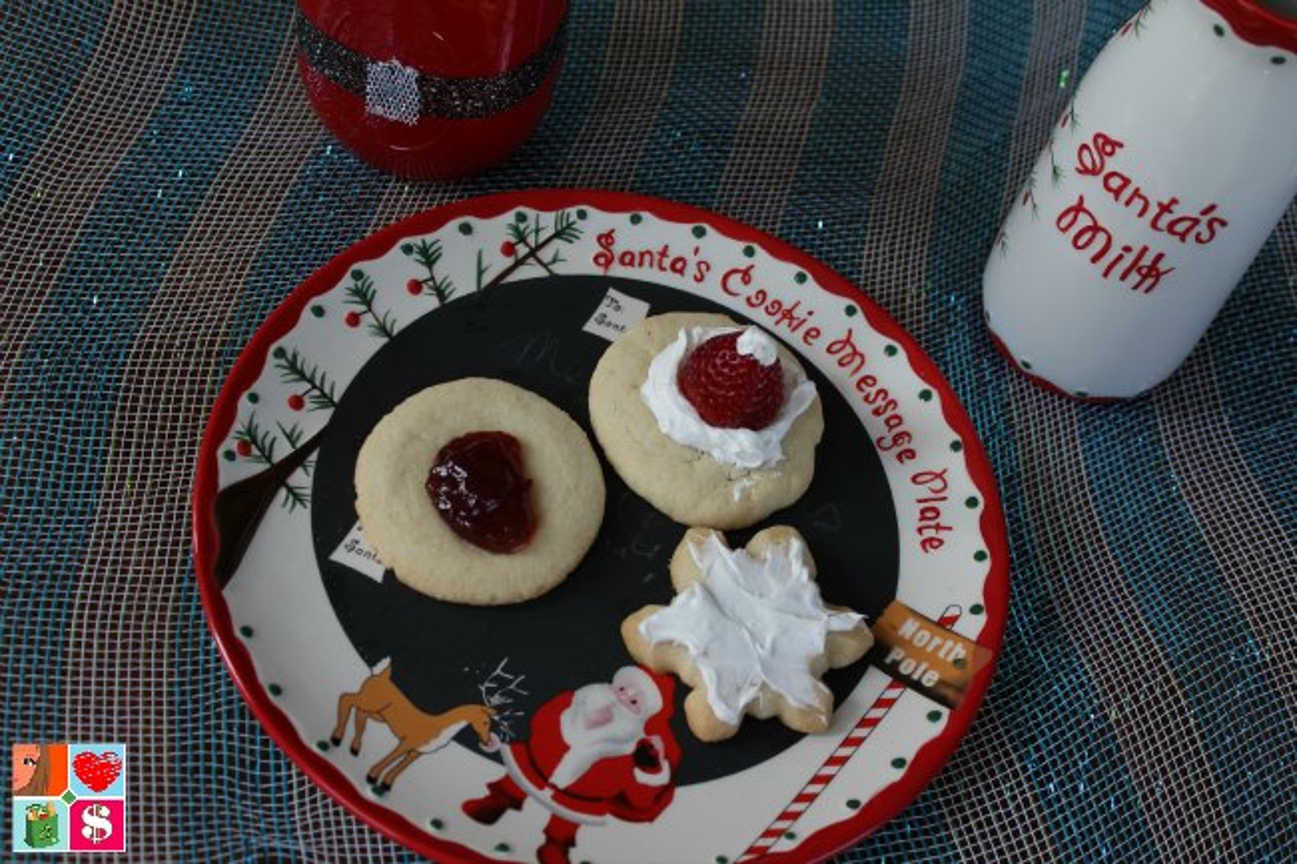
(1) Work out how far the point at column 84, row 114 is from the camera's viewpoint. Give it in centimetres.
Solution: 63.8 cm.
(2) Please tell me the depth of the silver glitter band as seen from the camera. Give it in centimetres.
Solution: 57.5 cm.
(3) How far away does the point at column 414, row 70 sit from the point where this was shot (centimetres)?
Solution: 57.0 cm.
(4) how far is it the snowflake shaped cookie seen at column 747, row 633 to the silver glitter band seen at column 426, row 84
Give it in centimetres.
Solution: 20.3 cm.
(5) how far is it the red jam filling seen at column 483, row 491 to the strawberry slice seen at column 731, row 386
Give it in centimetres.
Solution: 8.2 cm.
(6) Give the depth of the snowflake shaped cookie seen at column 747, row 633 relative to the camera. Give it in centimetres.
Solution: 52.5 cm.
